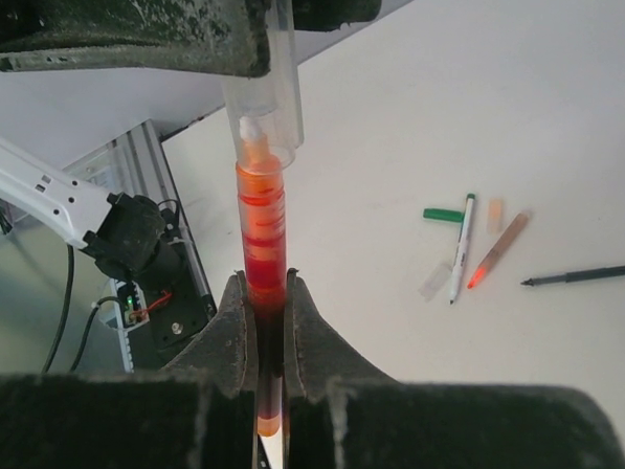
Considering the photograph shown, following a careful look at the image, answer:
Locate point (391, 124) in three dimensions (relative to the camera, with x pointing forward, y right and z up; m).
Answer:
(0.612, 0.103, 0.148)

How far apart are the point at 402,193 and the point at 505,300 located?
169 millimetres

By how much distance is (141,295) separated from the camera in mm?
574

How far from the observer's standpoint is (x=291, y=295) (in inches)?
4.67

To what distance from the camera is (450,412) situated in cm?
3.4

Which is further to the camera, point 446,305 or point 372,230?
point 372,230

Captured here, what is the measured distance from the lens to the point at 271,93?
0.265ft

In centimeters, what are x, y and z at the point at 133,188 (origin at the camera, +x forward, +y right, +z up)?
(68.2, -27.9, 7.1)

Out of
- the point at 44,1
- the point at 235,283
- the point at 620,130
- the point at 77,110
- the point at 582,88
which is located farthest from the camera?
the point at 77,110

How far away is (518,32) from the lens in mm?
632

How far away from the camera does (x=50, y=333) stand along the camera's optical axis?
59.1 centimetres

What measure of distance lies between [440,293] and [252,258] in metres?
0.412

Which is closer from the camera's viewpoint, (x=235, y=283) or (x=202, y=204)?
(x=235, y=283)

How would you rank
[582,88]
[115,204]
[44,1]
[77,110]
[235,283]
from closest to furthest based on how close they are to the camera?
[44,1] → [235,283] → [115,204] → [582,88] → [77,110]

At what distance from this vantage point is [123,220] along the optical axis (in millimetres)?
462

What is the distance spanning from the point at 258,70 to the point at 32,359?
2.177 feet

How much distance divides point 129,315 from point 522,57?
0.614 m

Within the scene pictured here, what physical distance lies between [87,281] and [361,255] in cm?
39.0

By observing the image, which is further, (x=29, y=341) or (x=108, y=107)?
(x=108, y=107)

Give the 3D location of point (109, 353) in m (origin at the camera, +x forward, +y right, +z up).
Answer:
(0.550, -0.257, -0.150)

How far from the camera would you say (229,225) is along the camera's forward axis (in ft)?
1.973

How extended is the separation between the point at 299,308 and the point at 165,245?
1.523ft

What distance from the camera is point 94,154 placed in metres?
0.752
